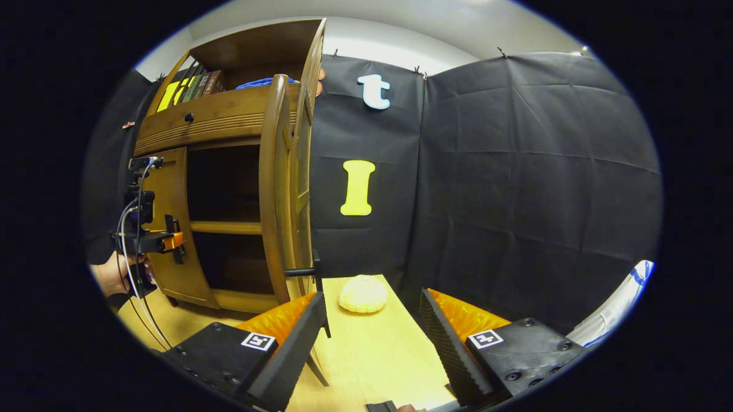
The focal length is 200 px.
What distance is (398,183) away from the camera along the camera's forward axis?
1.082 meters

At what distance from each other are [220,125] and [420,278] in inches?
48.35

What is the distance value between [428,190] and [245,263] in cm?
101.6

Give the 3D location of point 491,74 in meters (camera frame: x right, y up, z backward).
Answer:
(0.593, 0.717, -0.588)

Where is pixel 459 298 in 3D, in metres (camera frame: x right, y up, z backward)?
(0.470, -0.539, -0.816)

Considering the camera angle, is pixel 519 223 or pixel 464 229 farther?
pixel 464 229

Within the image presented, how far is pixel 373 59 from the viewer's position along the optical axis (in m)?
0.925

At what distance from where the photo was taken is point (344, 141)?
3.142 ft

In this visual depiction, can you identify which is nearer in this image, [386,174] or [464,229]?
[464,229]

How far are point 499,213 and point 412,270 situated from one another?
68.6 cm

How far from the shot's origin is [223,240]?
705 mm

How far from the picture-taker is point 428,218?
3.418ft

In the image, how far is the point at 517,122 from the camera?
0.541 m

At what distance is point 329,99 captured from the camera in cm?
90.0

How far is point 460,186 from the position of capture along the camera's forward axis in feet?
2.783

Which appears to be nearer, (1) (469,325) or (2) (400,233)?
(1) (469,325)

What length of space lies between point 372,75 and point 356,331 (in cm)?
138.6

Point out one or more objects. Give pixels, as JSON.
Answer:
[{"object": "light wooden table", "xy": [376, 359]}]
